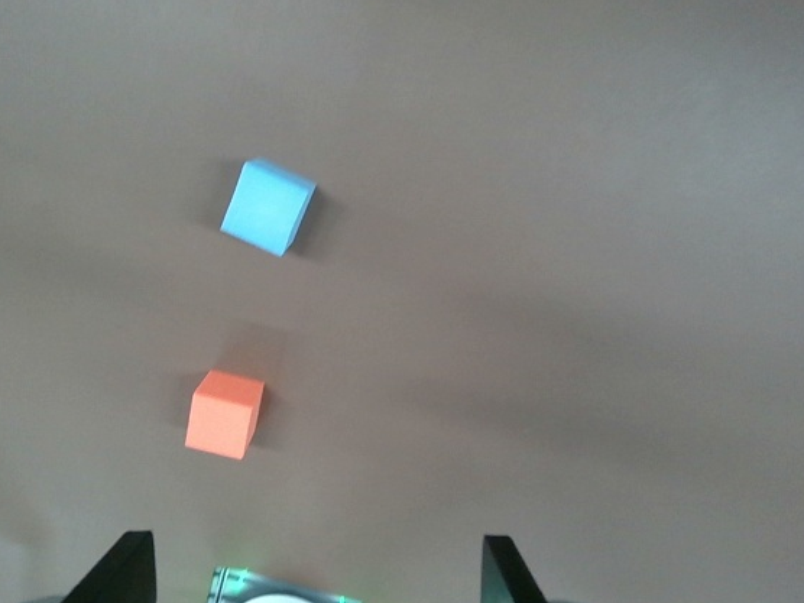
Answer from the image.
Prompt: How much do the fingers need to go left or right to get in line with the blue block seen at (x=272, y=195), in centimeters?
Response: 6.1cm left

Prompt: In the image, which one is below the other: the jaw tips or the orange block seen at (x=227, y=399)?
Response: The jaw tips

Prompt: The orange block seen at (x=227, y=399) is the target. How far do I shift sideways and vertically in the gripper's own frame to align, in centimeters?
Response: 11.9cm left, 4.3cm down

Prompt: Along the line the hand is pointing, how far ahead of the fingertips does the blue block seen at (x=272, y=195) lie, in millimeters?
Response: Roughly 334mm

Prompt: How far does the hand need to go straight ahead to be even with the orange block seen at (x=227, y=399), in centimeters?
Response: Roughly 39.7cm

